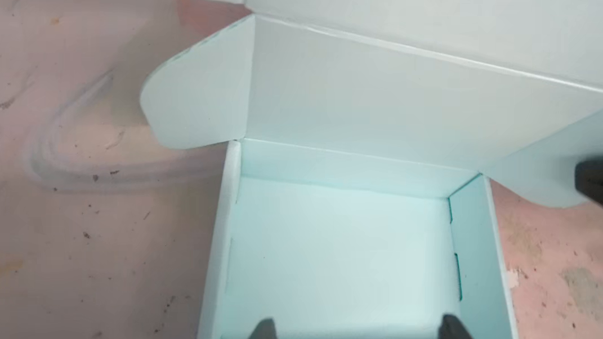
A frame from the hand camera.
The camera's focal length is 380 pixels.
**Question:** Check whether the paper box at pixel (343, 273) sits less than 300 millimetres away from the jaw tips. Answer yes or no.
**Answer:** yes

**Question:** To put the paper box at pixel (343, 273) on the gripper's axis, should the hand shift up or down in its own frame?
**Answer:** down

